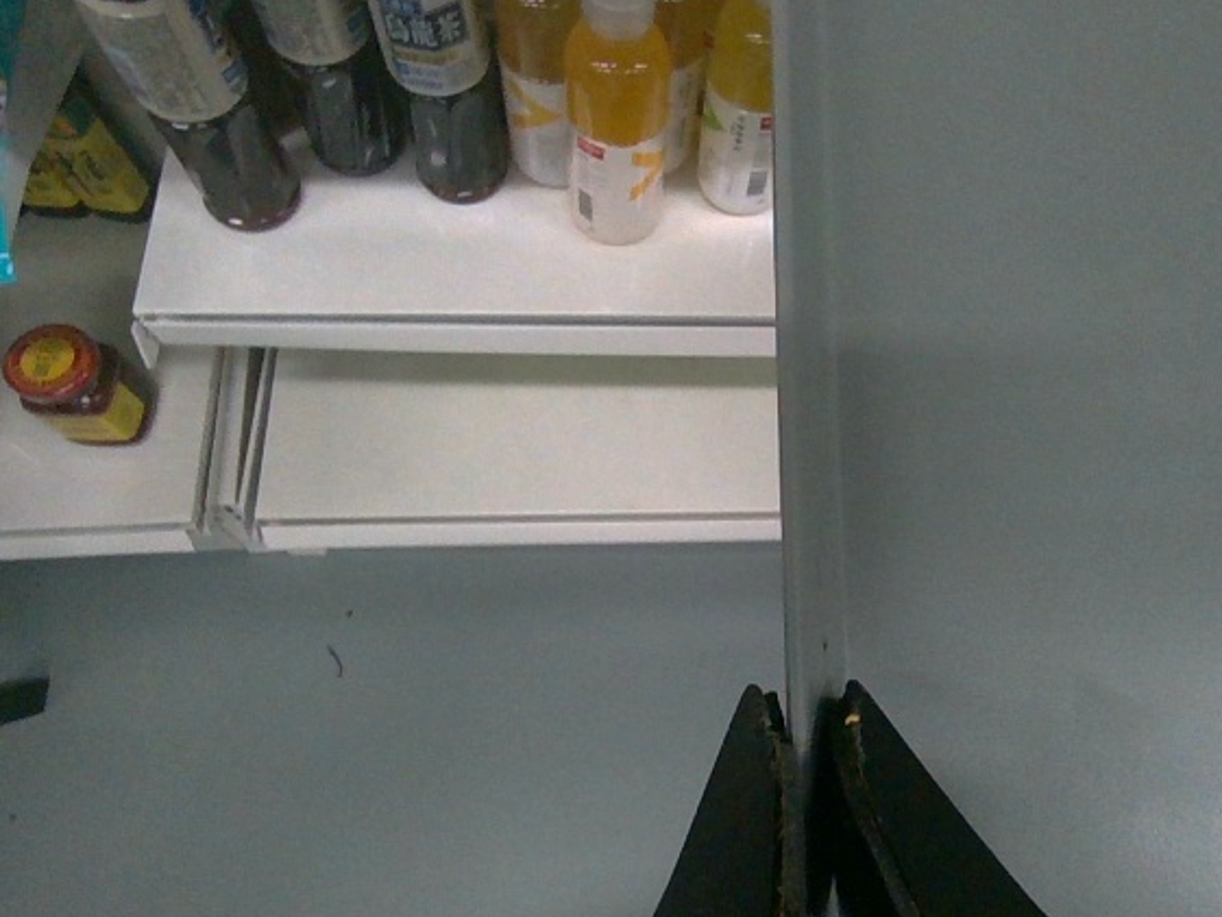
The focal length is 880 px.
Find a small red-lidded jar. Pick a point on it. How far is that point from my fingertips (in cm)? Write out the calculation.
Where the fingertips would meet: at (795, 717), depth ≈ 10.0 cm
Small red-lidded jar: at (70, 380), depth ≈ 69.9 cm
Forward = object depth - fingertip depth = 69.9 - 10.0 = 59.9 cm
Right of the fingertips ≈ -52.7 cm
Down from the fingertips ≈ -13.4 cm
Distance = √(forward² + right² + down²) = √(59.9² + (-52.7)² + (-13.4)²) = 80.9 cm
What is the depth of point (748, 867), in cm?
7.0
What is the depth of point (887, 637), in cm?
10.9
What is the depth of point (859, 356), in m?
0.115
